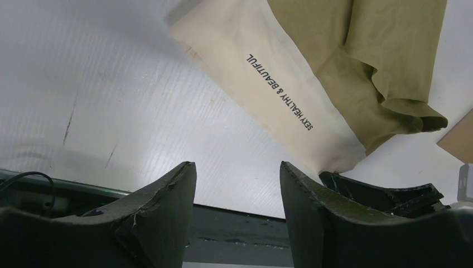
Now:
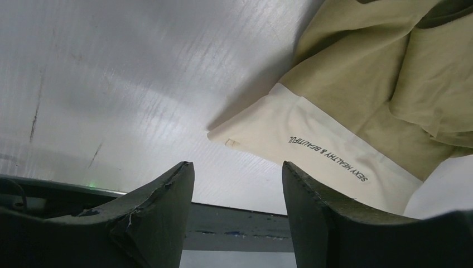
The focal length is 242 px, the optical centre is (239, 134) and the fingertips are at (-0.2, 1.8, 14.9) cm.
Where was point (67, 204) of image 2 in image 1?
[86, 204]
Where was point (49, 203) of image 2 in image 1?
[71, 203]
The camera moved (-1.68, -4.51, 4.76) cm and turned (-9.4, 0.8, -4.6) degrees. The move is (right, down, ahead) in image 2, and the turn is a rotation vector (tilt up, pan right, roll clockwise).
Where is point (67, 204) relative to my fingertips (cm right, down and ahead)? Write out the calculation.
Match in image 1: (86, 204)
Lens distortion: small
Corrected for the turn = (86, 204) rotated by (9.4, -0.8, 4.6) degrees = (82, 151)
Parallax in y = 151 - 204 = -53 px
Pixels from centre = 151 - 134 = 17 px
Depth = (focal length * move down - pixels from centre * move ahead) / parallax = (242 * (-4.51) - 17 * 4.76) / (-53) = (-1091.42 - 80.92) / (-53) = -1172.34 / (-53) = 22.1 cm
Right of the camera ≈ -15.9 cm
Down from the camera ≈ 6.5 cm
Offset = (right, down, depth) - fingertips = (-15.9, 6.5, 22.1) - (-0.2, 1.8, 14.9) = (-15.7, 4.7, 7.2) cm
Between the fingers? no
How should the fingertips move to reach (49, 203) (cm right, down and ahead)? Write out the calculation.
Match in image 1: (71, 203)
Lens distortion: small
Corrected for the turn = (71, 203) rotated by (9.4, -0.8, 4.6) degrees = (67, 149)
Parallax in y = 149 - 203 = -54 px
Pixels from centre = 149 - 134 = 15 px
Depth = (focal length * move down - pixels from centre * move ahead) / parallax = (242 * (-4.51) - 15 * 4.76) / (-54) = (-1091.42 - 71.4) / (-54) = -1162.82 / (-54) = 21.5 cm
Right of the camera ≈ -17.1 cm
Down from the camera ≈ 6.3 cm
Offset = (right, down, depth) - fingertips = (-17.1, 6.3, 21.5) - (-0.2, 1.8, 14.9) = (-16.9, 4.5, 6.6) cm
Between the fingers? no
